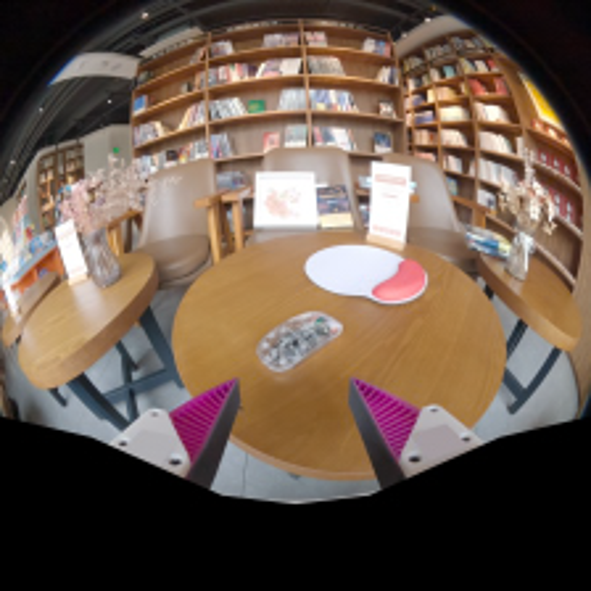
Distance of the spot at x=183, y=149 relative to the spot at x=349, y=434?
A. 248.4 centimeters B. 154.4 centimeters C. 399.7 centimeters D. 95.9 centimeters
A
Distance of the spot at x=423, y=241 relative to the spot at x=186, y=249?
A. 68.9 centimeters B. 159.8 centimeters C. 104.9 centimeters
C
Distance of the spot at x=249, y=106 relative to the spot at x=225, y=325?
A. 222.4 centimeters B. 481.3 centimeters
A
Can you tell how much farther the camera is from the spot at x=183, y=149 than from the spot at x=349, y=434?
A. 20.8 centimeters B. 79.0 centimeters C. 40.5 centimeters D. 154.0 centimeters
D
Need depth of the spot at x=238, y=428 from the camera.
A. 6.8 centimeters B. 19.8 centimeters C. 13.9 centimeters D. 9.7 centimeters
B
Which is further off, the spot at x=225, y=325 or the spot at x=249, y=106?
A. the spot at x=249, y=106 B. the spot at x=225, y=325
A
